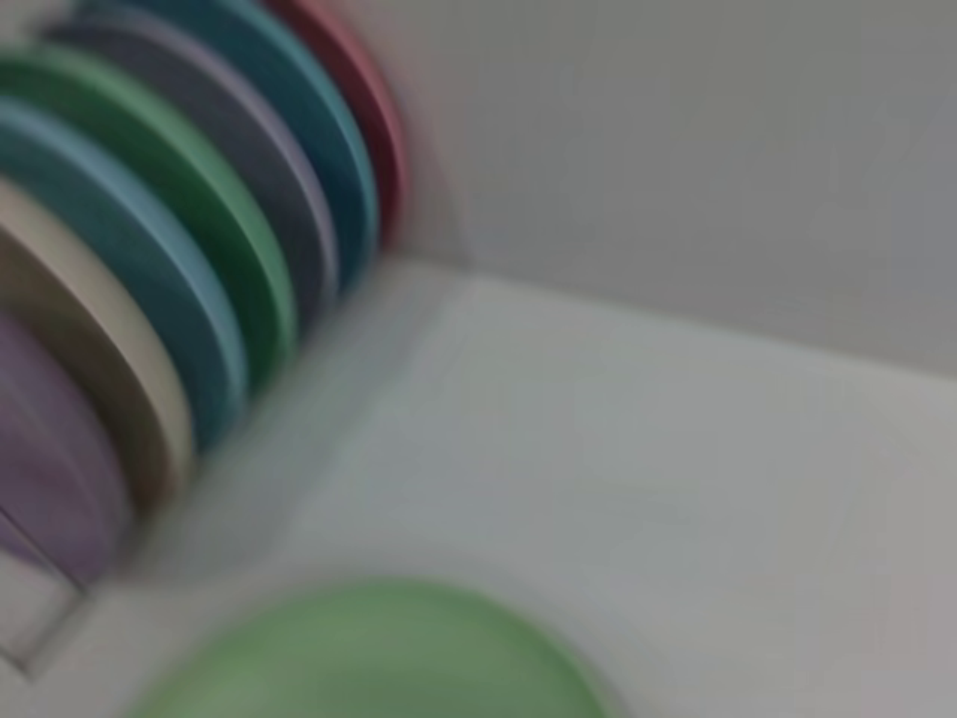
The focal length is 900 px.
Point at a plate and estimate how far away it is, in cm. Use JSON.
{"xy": [105, 202], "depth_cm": 34.1}
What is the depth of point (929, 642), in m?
0.364
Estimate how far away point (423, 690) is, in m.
0.371
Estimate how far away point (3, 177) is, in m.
0.351
